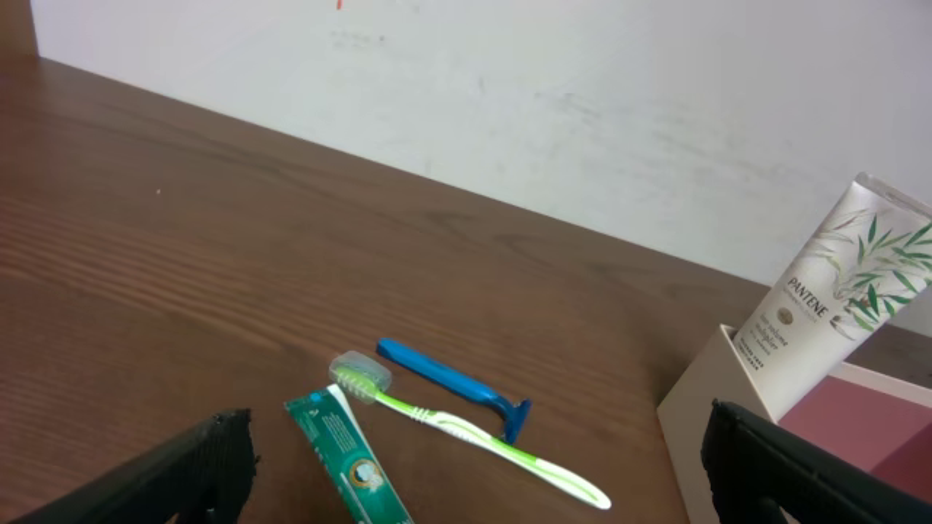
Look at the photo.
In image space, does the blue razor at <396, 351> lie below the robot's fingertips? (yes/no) No
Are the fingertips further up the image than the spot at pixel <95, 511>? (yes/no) Yes
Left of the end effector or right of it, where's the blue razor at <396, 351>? Left
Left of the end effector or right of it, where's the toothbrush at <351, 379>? Left
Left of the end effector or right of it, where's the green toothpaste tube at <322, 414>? Left
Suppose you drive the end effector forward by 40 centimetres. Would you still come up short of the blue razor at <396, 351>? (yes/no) No
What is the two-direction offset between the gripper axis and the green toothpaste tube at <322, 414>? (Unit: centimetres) Left by 8.3 centimetres and down by 12.3 centimetres
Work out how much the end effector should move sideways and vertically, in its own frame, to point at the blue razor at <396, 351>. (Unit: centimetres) Left by 5.0 centimetres and down by 12.6 centimetres
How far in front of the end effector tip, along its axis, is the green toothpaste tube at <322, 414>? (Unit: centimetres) 13.2 centimetres
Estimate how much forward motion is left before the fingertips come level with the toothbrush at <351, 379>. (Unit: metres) 0.161 metres
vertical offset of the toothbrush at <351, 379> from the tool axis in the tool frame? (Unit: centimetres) Down by 12.2 centimetres
